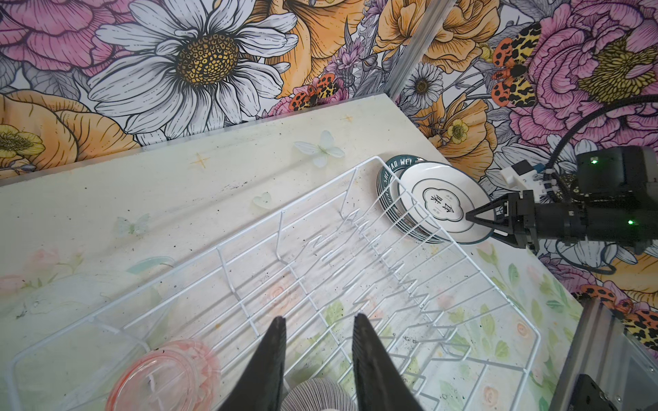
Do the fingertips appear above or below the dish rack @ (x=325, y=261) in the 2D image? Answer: below
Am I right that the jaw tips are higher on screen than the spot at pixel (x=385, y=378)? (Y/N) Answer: Y
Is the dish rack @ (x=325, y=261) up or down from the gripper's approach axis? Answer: down
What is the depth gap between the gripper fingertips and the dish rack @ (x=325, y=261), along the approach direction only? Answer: 25.0 cm
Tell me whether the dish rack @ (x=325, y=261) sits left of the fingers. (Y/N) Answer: N
